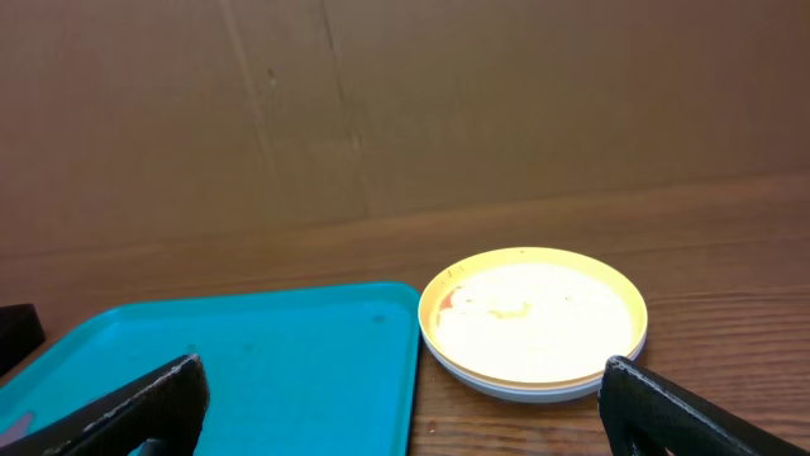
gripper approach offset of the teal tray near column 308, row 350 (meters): 0.236
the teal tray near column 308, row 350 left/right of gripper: left
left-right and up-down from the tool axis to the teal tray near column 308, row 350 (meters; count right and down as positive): -0.091, 0.200
